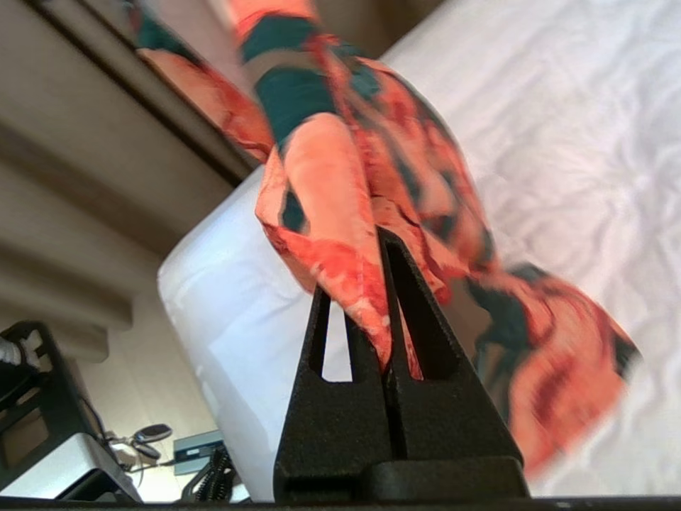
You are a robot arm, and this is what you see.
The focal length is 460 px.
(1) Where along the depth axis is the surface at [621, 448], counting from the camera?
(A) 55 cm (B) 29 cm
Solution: A
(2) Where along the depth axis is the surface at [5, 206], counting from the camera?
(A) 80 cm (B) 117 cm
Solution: B
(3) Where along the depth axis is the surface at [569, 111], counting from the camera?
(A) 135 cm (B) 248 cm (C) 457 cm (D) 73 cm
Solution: D
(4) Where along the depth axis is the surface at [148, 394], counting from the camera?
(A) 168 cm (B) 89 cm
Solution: A
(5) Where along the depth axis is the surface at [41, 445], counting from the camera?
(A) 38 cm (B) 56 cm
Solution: B
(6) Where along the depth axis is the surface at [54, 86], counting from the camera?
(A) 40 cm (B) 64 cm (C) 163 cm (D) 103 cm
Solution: D
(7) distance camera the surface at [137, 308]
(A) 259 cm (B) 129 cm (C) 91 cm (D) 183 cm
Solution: D
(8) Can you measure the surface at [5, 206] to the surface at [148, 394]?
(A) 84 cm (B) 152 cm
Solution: A
